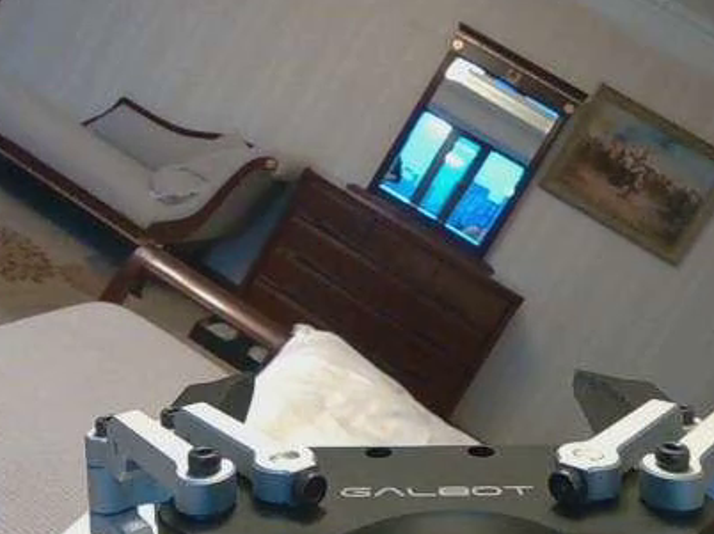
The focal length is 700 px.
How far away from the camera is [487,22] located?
3.504 m

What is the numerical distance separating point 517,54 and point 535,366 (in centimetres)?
160.4

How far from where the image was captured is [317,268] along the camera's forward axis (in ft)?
10.637

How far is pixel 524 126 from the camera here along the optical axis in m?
3.504

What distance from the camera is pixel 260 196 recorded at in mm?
3349

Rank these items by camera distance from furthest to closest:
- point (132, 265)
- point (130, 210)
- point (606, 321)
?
1. point (606, 321)
2. point (130, 210)
3. point (132, 265)

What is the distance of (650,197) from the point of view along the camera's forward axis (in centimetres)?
346.9

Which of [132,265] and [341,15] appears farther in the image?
[341,15]

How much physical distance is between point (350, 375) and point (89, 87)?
2922mm

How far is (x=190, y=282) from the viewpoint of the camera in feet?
5.845

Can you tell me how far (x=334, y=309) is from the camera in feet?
10.650

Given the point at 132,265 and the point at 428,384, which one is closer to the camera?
the point at 132,265

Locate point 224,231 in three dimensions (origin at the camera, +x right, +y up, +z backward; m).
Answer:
(-0.624, 0.169, -3.347)

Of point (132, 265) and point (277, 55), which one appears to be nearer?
point (132, 265)

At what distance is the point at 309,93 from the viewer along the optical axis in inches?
144.13

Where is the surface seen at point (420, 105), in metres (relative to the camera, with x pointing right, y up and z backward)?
(0.326, 0.829, -3.558)

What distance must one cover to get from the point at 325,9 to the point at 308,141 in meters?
0.695

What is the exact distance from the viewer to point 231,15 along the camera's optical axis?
368.1cm

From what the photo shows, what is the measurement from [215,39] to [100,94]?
70.8 cm

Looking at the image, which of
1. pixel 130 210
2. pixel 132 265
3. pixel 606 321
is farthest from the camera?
pixel 606 321

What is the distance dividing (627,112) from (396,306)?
5.045ft

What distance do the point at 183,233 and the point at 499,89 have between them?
171.4 centimetres

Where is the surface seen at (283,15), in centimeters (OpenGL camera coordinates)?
(-38.7, 133.0, -364.4)
